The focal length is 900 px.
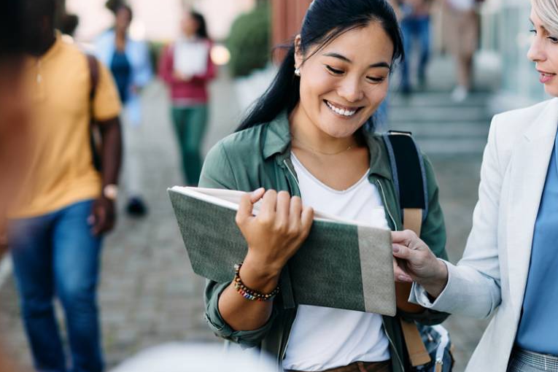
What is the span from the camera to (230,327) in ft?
7.65

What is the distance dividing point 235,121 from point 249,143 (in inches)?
28.1

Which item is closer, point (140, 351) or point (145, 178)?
point (140, 351)

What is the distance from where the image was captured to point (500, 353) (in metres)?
2.46

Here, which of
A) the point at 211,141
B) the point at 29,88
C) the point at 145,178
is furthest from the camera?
the point at 211,141

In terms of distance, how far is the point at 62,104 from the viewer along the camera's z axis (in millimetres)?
4374

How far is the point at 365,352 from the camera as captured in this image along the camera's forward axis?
2.46 metres

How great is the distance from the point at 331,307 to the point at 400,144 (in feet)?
1.96

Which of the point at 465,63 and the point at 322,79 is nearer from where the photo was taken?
the point at 322,79

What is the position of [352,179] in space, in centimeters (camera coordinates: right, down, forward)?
(21, -2, 258)

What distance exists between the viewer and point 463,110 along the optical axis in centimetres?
1433

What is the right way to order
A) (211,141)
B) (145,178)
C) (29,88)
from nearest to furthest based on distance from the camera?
(29,88)
(145,178)
(211,141)

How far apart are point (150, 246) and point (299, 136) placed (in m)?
6.45

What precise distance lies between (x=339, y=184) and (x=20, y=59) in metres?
1.84

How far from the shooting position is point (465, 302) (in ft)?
8.05

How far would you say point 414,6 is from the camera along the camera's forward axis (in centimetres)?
1461

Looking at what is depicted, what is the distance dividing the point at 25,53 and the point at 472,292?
1.90m

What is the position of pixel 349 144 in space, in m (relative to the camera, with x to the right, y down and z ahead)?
(0.21, -0.12, 2.66)

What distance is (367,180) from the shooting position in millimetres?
2580

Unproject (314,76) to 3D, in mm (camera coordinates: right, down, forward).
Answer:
(98, -298, 2448)

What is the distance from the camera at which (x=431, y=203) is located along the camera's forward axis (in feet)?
8.68

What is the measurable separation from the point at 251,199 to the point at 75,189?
8.10ft

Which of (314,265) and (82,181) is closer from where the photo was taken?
(314,265)
